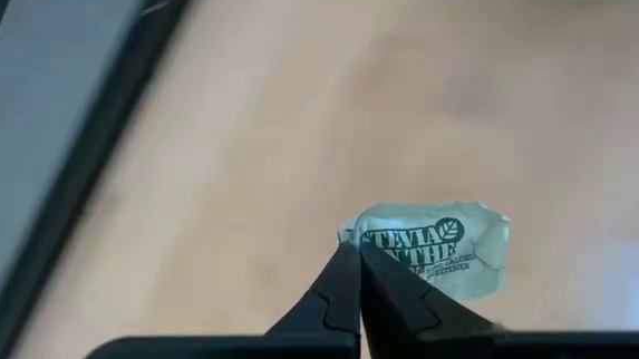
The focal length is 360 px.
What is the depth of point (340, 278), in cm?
8.0
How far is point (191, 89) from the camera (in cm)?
23.0
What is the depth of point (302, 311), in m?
0.065
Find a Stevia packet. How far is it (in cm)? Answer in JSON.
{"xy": [435, 249], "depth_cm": 10.2}
